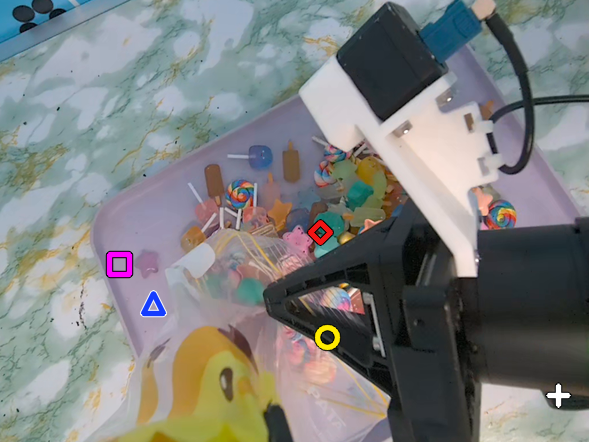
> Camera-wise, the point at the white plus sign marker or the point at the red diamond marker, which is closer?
the point at the white plus sign marker
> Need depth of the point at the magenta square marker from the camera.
33.1 centimetres
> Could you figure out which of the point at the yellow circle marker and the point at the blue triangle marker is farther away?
the point at the blue triangle marker
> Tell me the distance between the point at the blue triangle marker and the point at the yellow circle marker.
19.3 centimetres
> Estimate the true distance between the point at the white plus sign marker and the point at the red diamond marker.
18.5 centimetres
